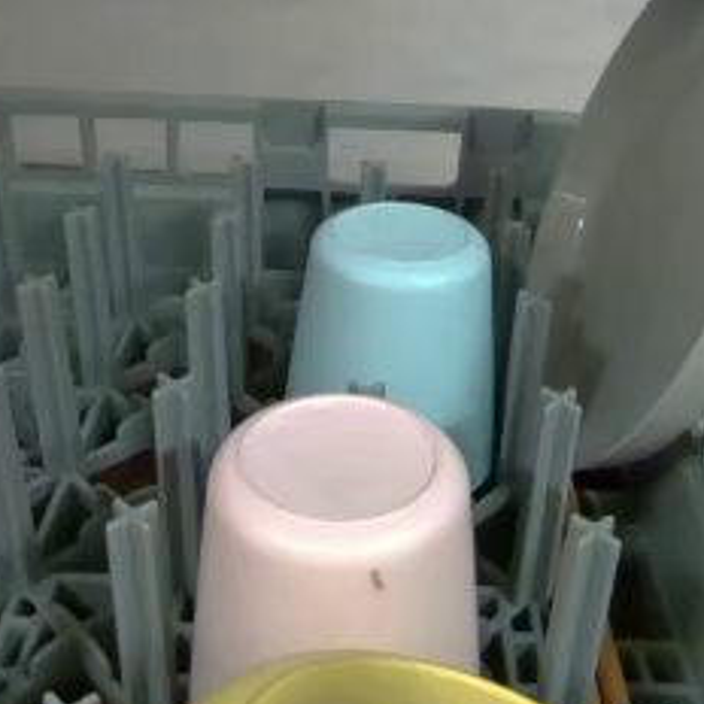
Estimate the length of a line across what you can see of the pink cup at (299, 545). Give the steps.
Physical span ≈ 5.7 cm
Opposite edges: (200, 552), (470, 534)
Span in pixels = √((470 - 200)² + (552 - 534)²) = 271 px
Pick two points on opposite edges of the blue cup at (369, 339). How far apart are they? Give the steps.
Physical span ≈ 6.3 cm
Opposite edges: (295, 334), (492, 348)
Span in pixels = √((492 - 295)² + (348 - 334)²) = 197 px
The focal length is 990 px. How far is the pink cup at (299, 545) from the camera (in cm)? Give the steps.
Distance from the camera = focal length · physical span / span in pixels = 990 · 5.7 / 271 = 20.8 cm
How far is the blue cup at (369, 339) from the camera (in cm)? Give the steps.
Distance from the camera = focal length · physical span / span in pixels = 990 · 6.3 / 197 = 31.7 cm
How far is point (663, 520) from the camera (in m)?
0.318
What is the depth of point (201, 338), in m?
0.319
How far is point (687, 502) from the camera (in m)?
0.299
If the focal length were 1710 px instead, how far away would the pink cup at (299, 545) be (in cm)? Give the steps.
Distance from the camera = focal length · physical span / span in pixels = 1710 · 5.7 / 271 = 36.0 cm
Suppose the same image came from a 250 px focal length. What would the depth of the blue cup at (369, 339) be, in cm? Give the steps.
Distance from the camera = focal length · physical span / span in pixels = 250 · 6.3 / 197 = 8.0 cm
